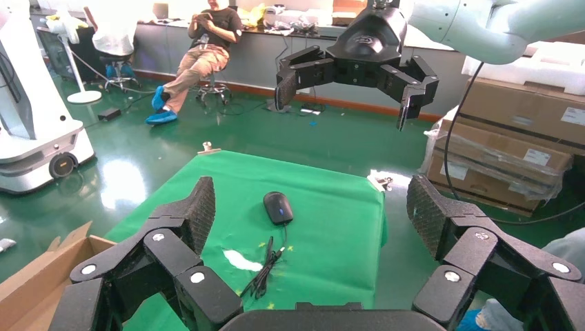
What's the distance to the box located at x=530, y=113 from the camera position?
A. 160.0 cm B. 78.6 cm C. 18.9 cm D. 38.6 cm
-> A
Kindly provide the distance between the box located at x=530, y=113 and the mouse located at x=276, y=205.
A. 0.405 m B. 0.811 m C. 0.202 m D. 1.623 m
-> D
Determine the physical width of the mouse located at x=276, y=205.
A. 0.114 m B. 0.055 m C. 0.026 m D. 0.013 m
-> B
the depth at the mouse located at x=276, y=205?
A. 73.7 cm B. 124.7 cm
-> A
